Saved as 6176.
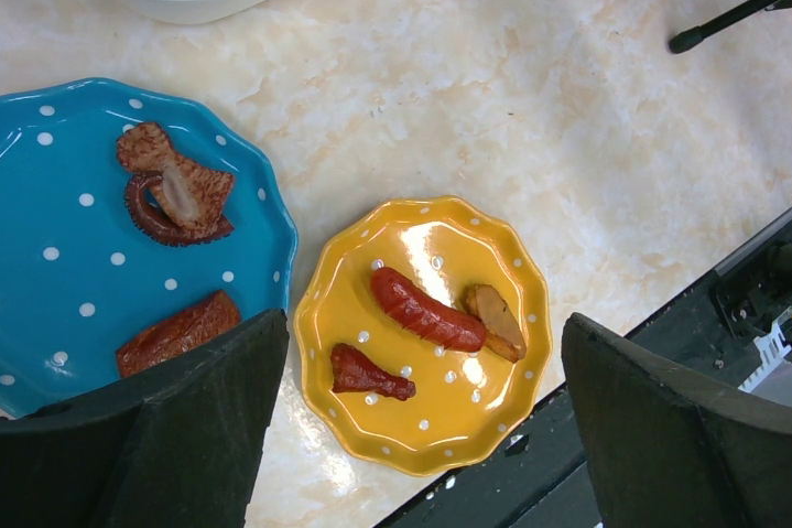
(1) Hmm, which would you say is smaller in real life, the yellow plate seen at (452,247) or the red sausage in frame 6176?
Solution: The red sausage
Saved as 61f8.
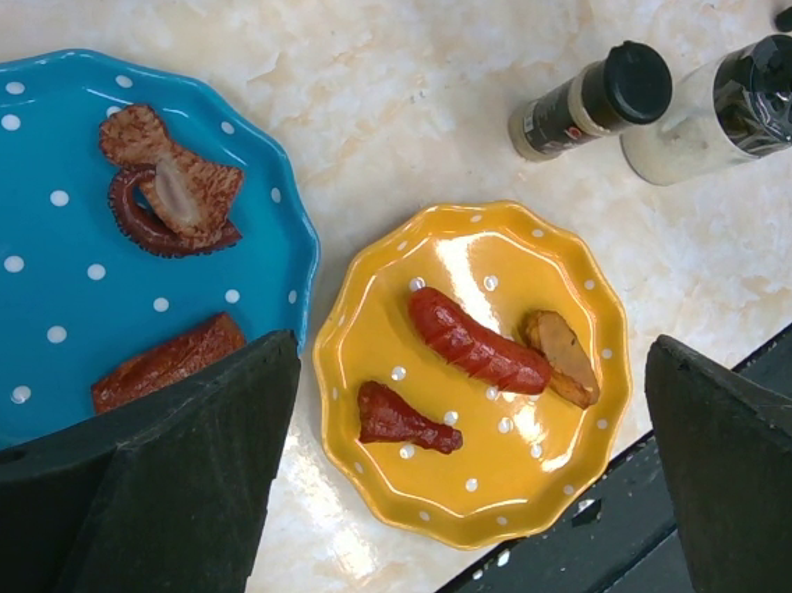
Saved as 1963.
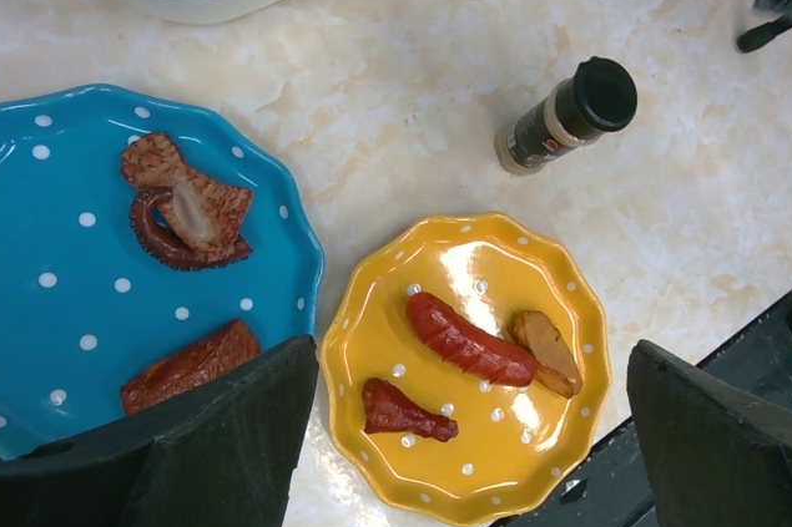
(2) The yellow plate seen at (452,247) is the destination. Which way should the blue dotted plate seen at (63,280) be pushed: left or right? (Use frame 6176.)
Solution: Right
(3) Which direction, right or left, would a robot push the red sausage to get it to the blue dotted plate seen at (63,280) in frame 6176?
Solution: Left
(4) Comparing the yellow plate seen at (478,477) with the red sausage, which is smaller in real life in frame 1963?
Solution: The red sausage
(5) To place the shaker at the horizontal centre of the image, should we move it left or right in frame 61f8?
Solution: Left
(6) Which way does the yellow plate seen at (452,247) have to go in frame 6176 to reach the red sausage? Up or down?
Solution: Down
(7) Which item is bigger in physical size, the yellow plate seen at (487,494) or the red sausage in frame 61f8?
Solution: The yellow plate
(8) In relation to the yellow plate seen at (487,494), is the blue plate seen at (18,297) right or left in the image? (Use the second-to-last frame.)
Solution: Left
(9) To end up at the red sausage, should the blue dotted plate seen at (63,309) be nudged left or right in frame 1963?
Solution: Right
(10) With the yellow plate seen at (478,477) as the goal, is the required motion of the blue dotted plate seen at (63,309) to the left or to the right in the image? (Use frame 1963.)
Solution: Right
